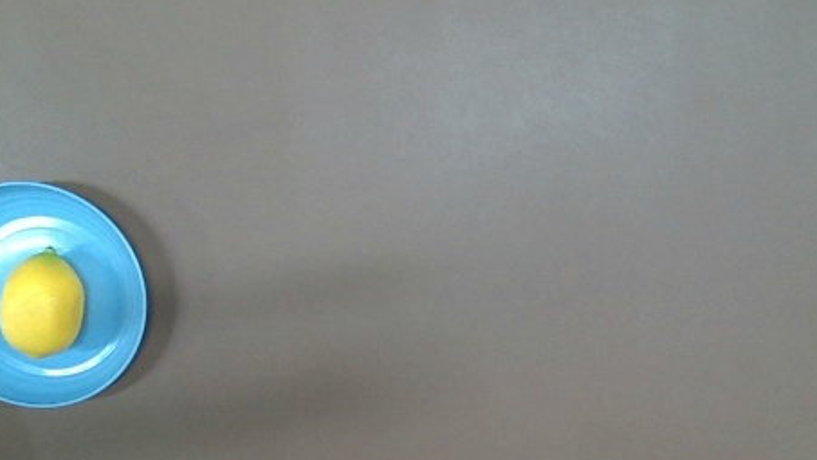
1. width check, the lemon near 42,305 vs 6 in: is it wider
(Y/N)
N
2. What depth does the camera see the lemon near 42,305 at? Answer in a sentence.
The estimated depth of the lemon near 42,305 from the camera is 55.8 cm.
